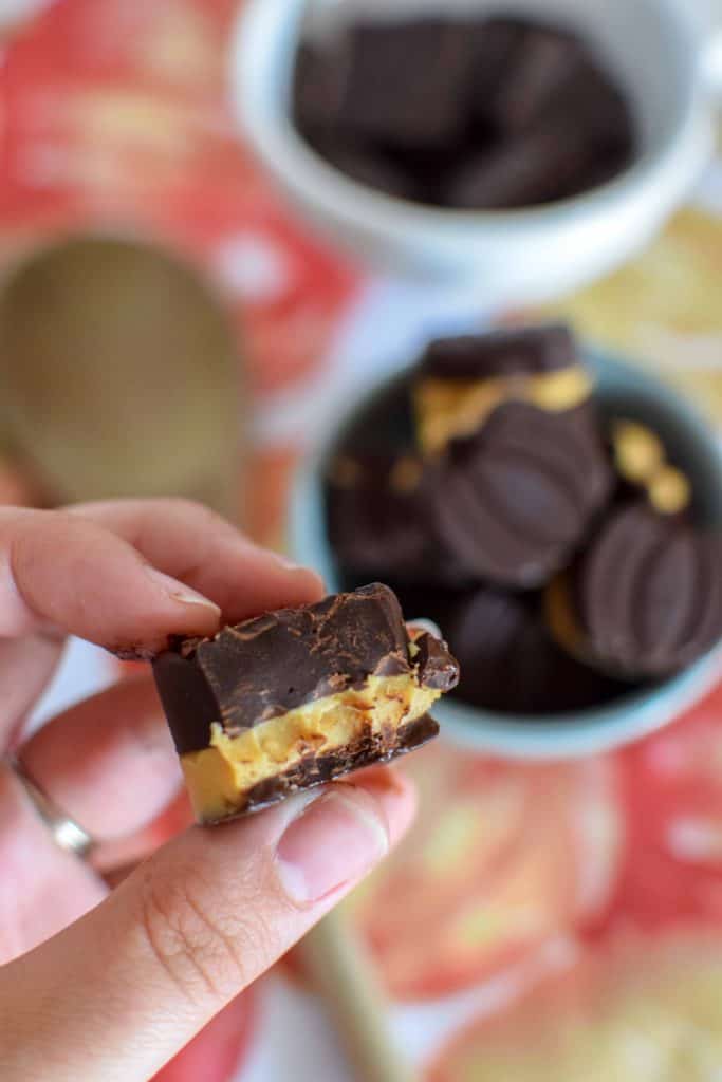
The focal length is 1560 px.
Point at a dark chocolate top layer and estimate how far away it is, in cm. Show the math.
Pixel: (281, 664)
Edges: (163, 703), (403, 620)
Span in the image = sqrt((403 - 163)**2 + (703 - 620)**2) = 254 px
True span ~ 2.7 cm
Depth = focal length * true span / span in the image = 1560 * 2.7 / 254 = 16.6 cm
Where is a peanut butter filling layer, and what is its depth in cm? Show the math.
Pixel: (298, 740)
Edges: (187, 785), (432, 688)
Span in the image = sqrt((432 - 187)**2 + (785 - 688)**2) = 264 px
True span ~ 2.9 cm
Depth = focal length * true span / span in the image = 1560 * 2.9 / 264 = 17.1 cm
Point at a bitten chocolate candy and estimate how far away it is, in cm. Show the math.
Pixel: (299, 700)
Edges: (176, 742), (446, 649)
Span in the image = sqrt((446 - 176)**2 + (742 - 649)**2) = 286 px
True span ~ 3.1 cm
Depth = focal length * true span / span in the image = 1560 * 3.1 / 286 = 16.9 cm
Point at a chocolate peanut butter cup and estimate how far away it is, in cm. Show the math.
Pixel: (519, 492)
Edges: (456, 566), (588, 410)
Span in the image = sqrt((588 - 456)**2 + (566 - 410)**2) = 204 px
True span ~ 3.3 cm
Depth = focal length * true span / span in the image = 1560 * 3.3 / 204 = 25.2 cm
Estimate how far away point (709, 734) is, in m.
0.274
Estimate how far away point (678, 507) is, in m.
0.261
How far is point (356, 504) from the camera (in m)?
0.261
